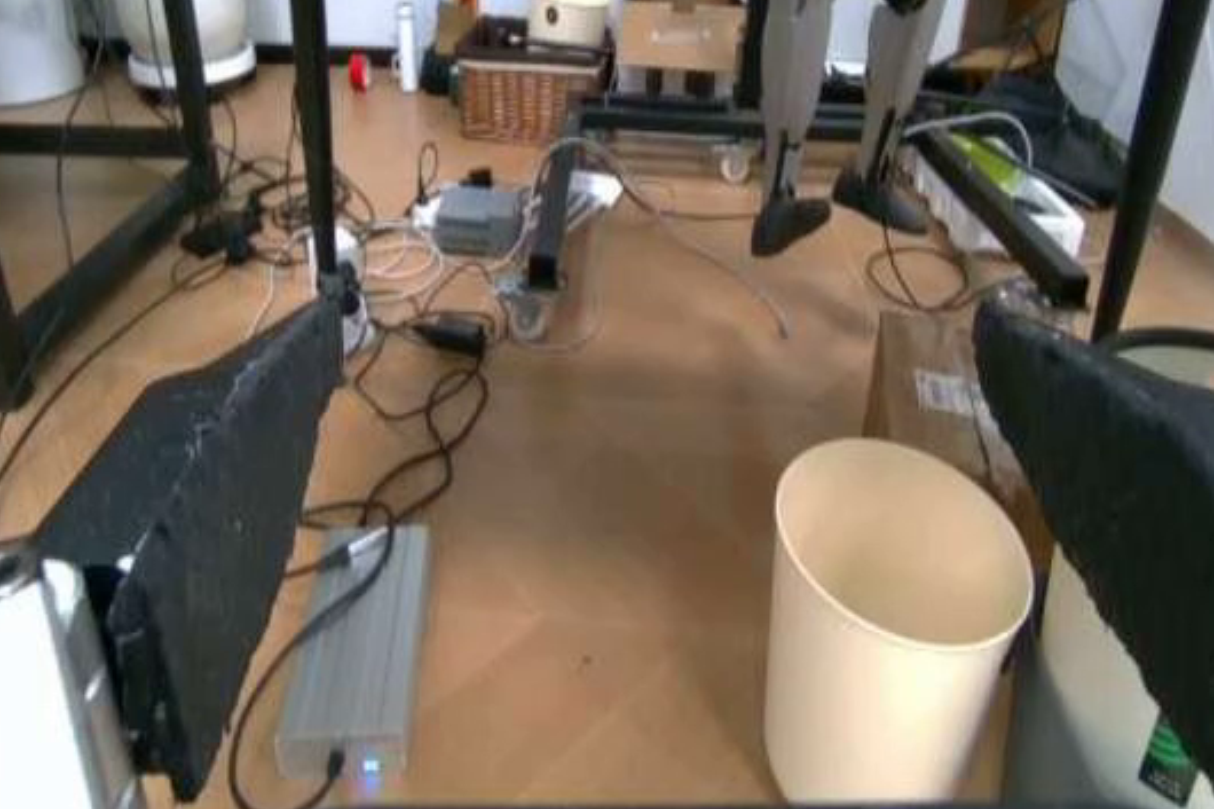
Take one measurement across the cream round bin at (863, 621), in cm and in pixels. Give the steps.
True size: about 20.9 cm
Edges: (773, 617), (1015, 630)
Apparent size = sqrt((1015 - 773)^2 + (630 - 617)^2) = 242 px
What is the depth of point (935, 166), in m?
1.803
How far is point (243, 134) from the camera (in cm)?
220.7
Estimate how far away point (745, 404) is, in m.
1.264
